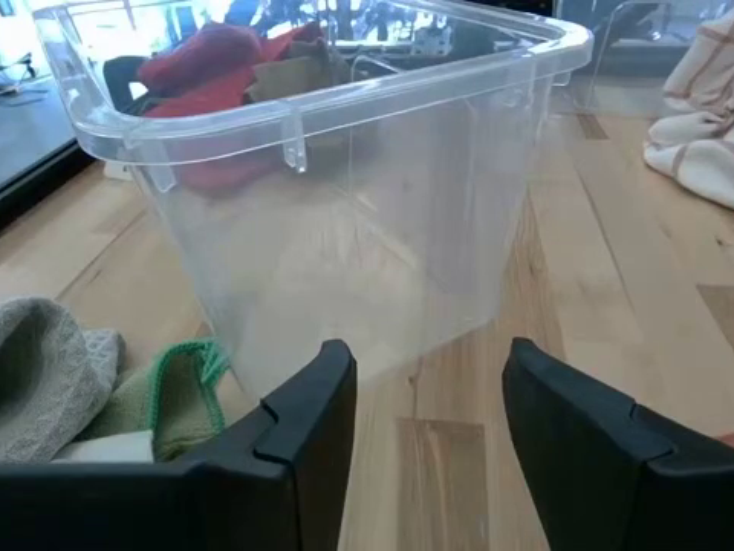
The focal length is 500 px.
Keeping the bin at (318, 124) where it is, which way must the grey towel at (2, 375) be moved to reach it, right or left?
right
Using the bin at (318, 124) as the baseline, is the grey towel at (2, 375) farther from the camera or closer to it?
farther
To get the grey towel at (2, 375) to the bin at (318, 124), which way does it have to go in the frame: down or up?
up
